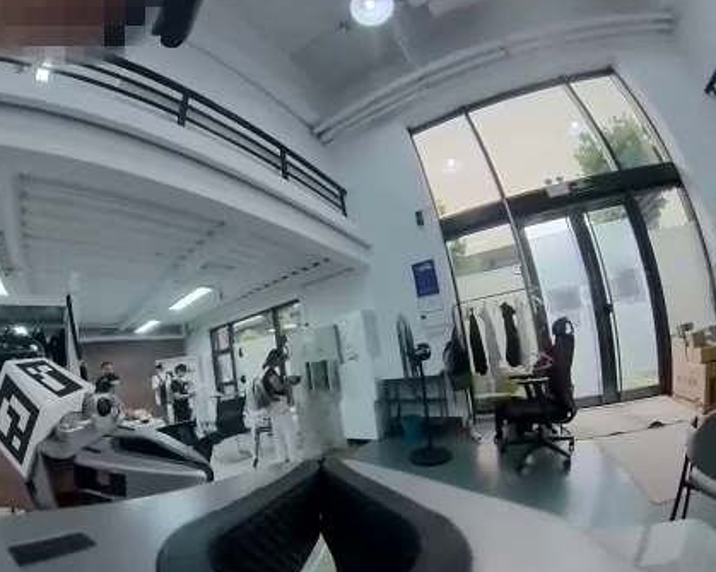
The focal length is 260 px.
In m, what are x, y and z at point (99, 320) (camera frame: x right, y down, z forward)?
(-5.199, 0.478, 3.729)

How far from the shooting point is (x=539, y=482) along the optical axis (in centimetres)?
133.6

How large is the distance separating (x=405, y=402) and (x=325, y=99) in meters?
4.872

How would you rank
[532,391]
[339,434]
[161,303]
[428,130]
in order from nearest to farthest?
[532,391]
[339,434]
[161,303]
[428,130]

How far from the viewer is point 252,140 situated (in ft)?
8.031

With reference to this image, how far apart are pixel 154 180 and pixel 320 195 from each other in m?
2.360

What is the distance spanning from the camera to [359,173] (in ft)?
12.988

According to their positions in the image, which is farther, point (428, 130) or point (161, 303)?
point (428, 130)

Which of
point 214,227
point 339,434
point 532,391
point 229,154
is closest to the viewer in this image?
point 229,154

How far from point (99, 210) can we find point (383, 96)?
3.796m

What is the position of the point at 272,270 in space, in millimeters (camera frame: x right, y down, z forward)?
(-1298, -259, 3851)

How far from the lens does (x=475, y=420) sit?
2.835m

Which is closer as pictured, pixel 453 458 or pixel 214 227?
pixel 453 458

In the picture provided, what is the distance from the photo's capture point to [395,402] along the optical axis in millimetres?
3058

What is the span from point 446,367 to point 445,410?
52.5 cm

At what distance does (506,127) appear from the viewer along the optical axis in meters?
3.241

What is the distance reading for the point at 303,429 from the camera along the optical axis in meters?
3.090

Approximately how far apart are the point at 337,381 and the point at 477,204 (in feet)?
9.544

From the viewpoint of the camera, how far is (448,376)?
2.875 m

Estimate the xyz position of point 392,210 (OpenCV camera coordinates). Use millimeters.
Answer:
(478, -1043, 3621)

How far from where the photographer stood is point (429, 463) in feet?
6.327

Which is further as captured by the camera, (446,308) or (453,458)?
(446,308)

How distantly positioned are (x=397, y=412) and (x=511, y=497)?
1.870 meters
